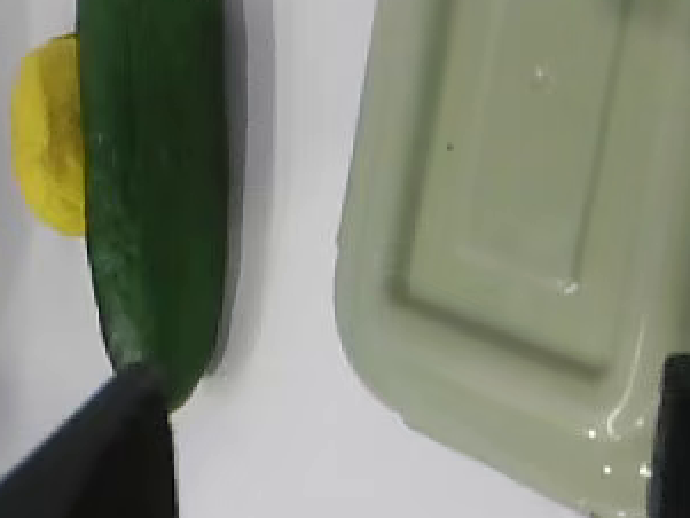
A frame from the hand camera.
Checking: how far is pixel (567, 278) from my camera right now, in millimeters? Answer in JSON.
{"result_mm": 190}
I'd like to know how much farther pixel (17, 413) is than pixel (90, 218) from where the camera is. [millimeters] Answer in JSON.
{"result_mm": 118}
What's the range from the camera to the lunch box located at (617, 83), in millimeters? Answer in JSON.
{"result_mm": 182}
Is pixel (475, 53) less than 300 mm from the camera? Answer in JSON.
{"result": true}
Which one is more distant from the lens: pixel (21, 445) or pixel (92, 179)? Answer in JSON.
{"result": "pixel (21, 445)"}
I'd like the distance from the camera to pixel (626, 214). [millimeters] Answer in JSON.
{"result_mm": 181}
